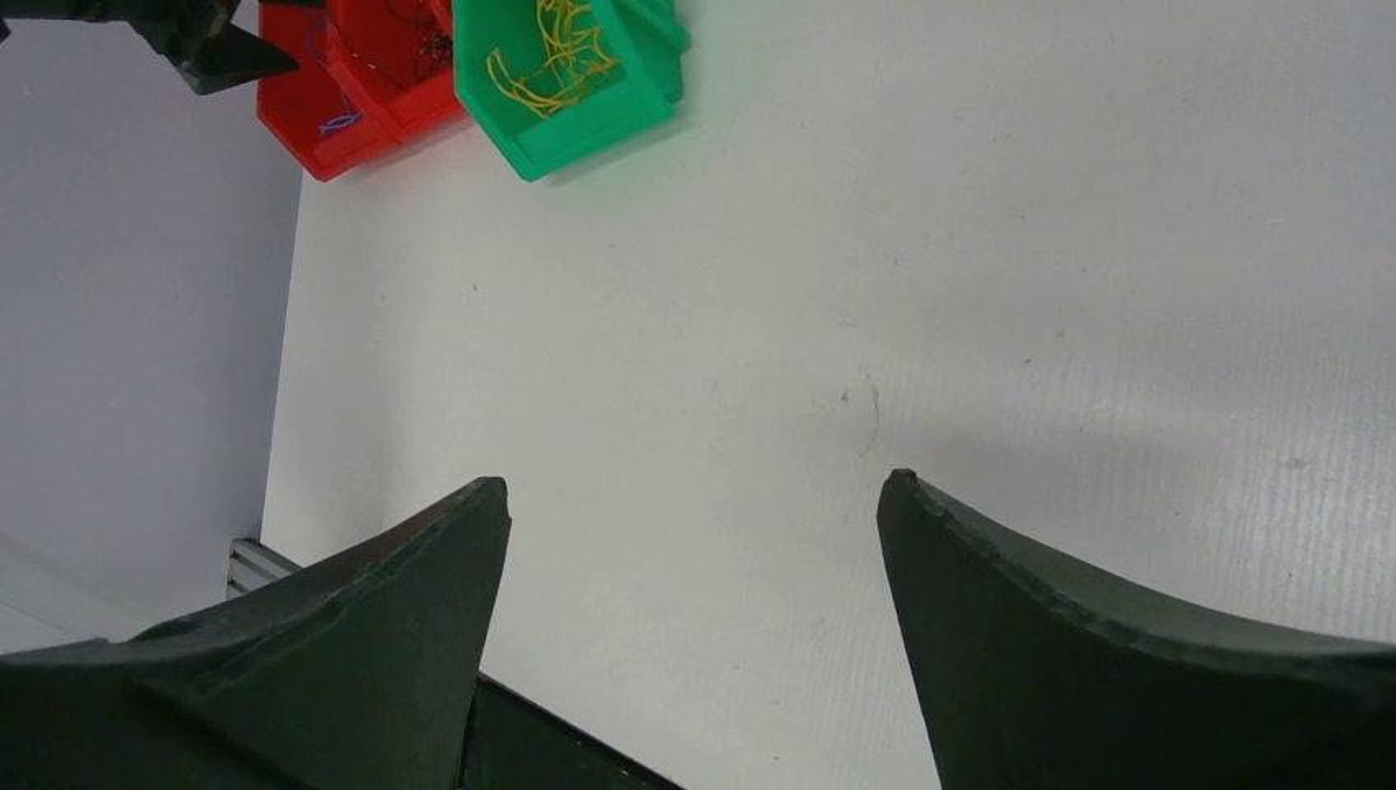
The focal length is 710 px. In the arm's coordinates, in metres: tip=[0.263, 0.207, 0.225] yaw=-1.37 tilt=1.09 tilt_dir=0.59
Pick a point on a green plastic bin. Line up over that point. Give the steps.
Green plastic bin: pixel (628, 106)
Where the gripper would land: (958, 457)
Error right in the picture ≈ -0.163 m
Error up in the picture ≈ 0.196 m
Picture right, in the arm's axes = (cos(yaw), sin(yaw)) = (cos(-1.37), sin(-1.37)) = (0.199, -0.980)
Picture up, in the arm's axes = (-sin(yaw), cos(yaw)) = (0.980, 0.199)
Move = error right × picture right + error up × picture up = -0.163 × (0.199, -0.980) + 0.196 × (0.980, 0.199) = (0.160, 0.199) m
New position = tip + move = (0.263, 0.207) + (0.160, 0.199) = (0.423, 0.406) m
Length of the move = √(0.160² + 0.199²) = 0.255 m
Lined up to begin with (within 0.02 m)? 0.255 ≥ 0.02, so no
